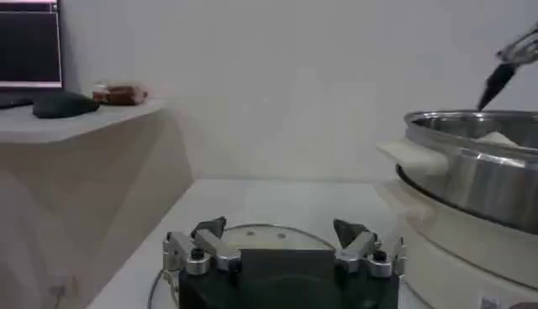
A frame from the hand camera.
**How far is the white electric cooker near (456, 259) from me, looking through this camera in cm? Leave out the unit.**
30.7

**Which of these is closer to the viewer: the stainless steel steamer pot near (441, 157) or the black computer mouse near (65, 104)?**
stainless steel steamer pot

